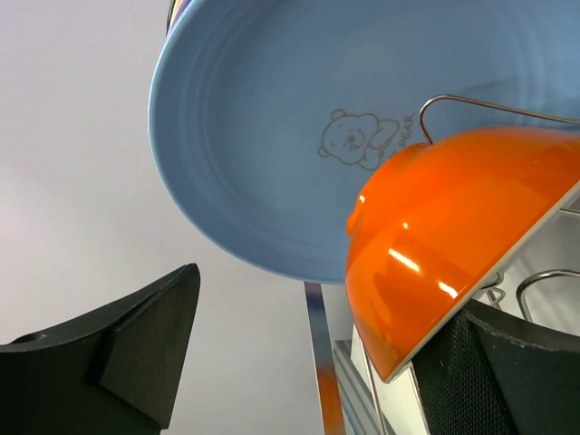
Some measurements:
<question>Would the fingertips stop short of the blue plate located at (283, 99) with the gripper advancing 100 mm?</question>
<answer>nope</answer>
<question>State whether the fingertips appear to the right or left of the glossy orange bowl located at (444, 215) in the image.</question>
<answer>left</answer>
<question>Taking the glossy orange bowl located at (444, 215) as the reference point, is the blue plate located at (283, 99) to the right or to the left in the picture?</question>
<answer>left</answer>
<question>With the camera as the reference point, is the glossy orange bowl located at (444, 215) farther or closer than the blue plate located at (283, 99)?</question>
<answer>closer</answer>
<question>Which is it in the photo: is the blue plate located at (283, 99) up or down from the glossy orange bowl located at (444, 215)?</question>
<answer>up</answer>
